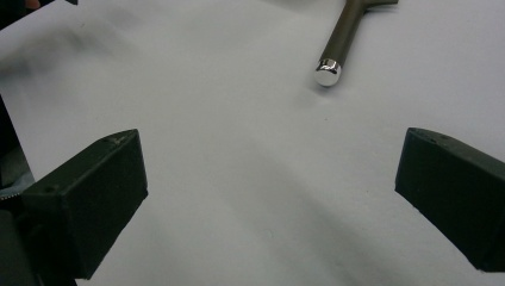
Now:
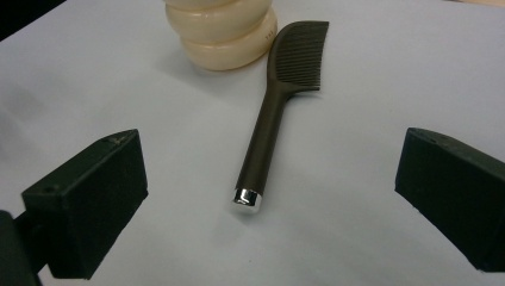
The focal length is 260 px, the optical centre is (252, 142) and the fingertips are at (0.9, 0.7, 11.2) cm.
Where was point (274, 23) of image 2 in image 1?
out of view
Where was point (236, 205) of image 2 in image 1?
[319, 73]
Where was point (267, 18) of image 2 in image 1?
out of view
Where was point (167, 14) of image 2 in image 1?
out of view
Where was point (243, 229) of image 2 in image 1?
[320, 99]
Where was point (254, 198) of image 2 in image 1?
[336, 67]
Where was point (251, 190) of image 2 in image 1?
[335, 61]
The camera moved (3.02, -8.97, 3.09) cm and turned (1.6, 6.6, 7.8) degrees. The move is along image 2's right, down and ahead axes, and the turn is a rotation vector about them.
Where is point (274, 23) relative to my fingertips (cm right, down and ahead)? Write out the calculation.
In image 1: out of view, so can't triangulate
Depth by eye ≈ 26.3 cm
Right of the camera ≈ 2.3 cm
Down from the camera ≈ -12.2 cm
Offset = (right, down, depth) − fingertips = (2.3, -12.2, 26.3) − (0.9, 0.7, 11.2) = (1.4, -12.9, 15.1) cm
Between the fingers? no
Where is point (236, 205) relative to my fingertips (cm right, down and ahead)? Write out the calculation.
In image 1: (319, 73)
Lens distortion: small
Without the rotation = (319, 73) rotated by (-1.6, -6.6, -7.8) degrees = (278, 76)
Disparity in y = 76 − 205 = -129 px
Pixels from centre = 76 − 142 = -66 px
Depth = (focal length × move down − pixels from centre × move ahead) ÷ disparity = (260 × (-8.97) − (-66) × 3.09) ÷ (-129) = (-2332.2 − (-203.94)) ÷ (-129) = -2128.26 ÷ (-129) = 16.5 cm
Right of the camera = (x − centre x) × depth ÷ focal length = (236 − 252) × 16.5 ÷ 260 = -1.0 cm
Down from the camera = (y − centre y) × depth ÷ focal length = (205 − 142) × 16.5 ÷ 260 = 4.0 cm
Offset = (right, down, depth) − fingertips = (-1.0, 4.0, 16.5) − (0.9, 0.7, 11.2) = (-1.9, 3.3, 5.3) cm
Between the fingers? no
